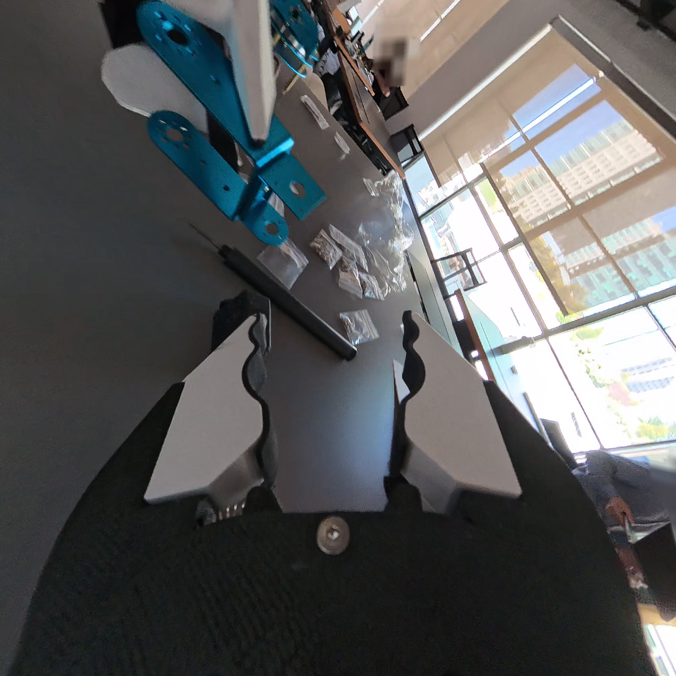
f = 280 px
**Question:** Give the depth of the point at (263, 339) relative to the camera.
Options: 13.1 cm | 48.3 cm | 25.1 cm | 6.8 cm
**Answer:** 13.1 cm

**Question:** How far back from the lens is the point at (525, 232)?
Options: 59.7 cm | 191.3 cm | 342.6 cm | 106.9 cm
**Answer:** 342.6 cm

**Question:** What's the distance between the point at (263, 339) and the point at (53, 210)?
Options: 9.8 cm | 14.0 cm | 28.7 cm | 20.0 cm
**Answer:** 14.0 cm

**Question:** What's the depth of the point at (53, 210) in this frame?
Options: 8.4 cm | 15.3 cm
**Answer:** 15.3 cm

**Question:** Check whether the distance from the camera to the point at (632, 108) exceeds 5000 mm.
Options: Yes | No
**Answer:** No

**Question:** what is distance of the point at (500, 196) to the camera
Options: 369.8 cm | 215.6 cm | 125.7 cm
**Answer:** 369.8 cm

